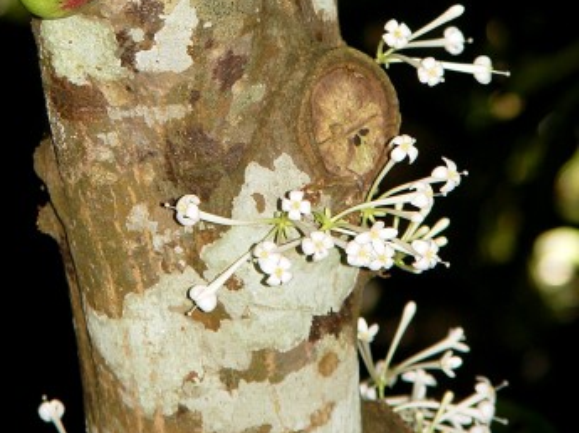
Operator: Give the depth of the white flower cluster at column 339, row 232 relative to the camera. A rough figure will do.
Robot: ~319mm
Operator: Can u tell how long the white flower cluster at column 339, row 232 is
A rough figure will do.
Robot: ~47mm
